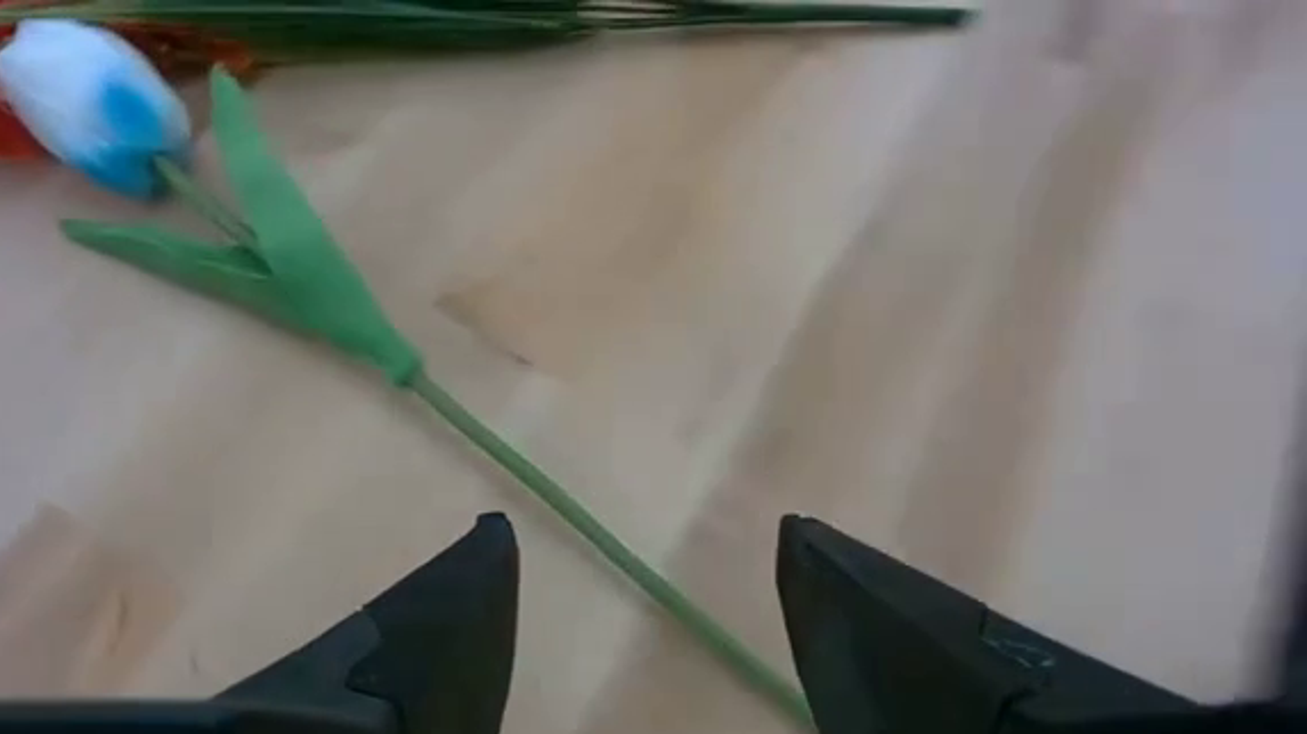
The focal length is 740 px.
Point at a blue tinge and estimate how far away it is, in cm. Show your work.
Position in the image: (126, 137)
Endpoints: (110, 188), (154, 110)
Size in the image = √((154 − 110)² + (188 − 110)²) = 90 px
Actual size ≈ 2.3 cm
Depth = focal length × actual size / size in the image = 740 × 2.3 / 90 = 18.9 cm
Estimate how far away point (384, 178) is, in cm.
21.5
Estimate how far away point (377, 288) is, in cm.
20.2
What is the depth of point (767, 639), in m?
0.176
